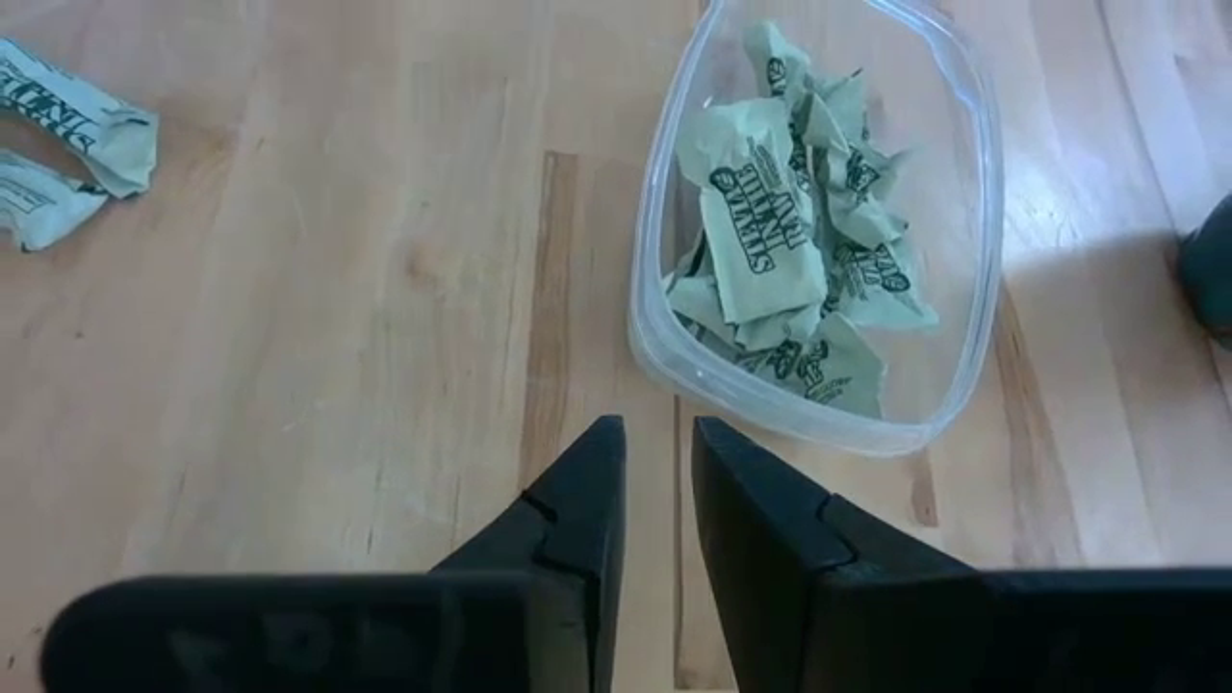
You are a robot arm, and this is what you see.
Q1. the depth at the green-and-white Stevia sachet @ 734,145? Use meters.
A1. 0.175 m.

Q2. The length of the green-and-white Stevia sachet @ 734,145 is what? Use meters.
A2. 0.059 m.

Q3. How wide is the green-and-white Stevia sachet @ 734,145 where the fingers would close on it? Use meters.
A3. 0.029 m.

